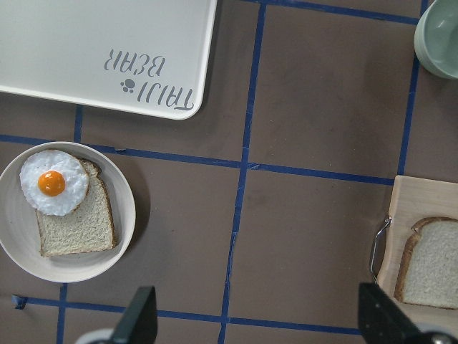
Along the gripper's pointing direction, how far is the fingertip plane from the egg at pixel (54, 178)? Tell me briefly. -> 11.4 inches or so.
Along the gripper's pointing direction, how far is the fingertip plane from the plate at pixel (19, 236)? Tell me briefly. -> 12.1 inches or so.
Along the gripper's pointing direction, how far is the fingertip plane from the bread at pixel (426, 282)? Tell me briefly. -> 12.4 inches or so.
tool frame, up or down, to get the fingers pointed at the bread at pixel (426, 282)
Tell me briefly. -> Move the gripper down.
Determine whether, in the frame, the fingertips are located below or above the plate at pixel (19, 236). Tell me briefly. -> The fingertips appear below the plate at pixel (19, 236) in the frame.
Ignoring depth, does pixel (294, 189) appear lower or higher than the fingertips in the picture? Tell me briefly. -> In the picture, pixel (294, 189) appears higher than the fingertips.
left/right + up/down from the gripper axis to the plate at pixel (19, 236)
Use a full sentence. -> Move the gripper 12.4 inches to the left and 2.7 inches down.
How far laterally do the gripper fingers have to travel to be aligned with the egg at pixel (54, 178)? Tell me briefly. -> Approximately 9.8 inches to the left.
